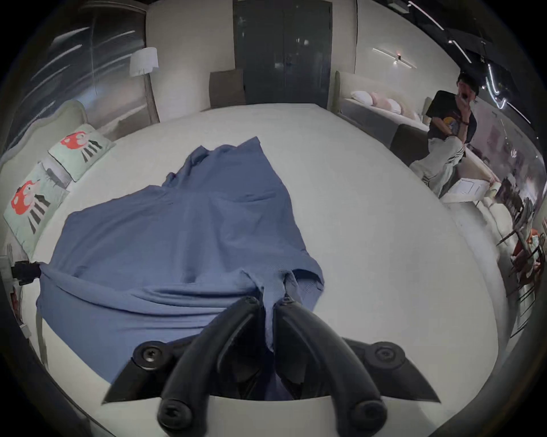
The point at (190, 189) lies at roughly 26 cm from the camera.
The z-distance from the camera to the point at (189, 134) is 50 cm.
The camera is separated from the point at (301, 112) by 68 cm.
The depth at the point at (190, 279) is 15 cm.
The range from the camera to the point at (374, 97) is 158 cm.
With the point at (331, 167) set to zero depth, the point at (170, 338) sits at -20 cm.
